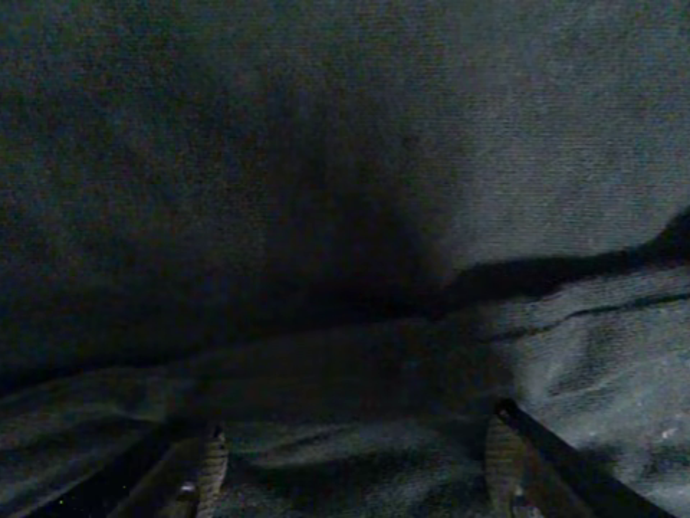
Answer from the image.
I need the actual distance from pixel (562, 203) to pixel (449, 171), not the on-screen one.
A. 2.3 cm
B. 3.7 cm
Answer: A.
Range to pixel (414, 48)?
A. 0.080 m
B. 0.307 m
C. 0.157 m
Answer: A.
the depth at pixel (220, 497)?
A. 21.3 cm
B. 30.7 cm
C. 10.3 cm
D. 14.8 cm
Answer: C.
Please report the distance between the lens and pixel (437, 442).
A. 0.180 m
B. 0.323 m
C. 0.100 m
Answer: C.
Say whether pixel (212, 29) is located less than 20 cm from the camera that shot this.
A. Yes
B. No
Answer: A.
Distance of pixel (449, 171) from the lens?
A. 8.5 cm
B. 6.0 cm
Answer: A.
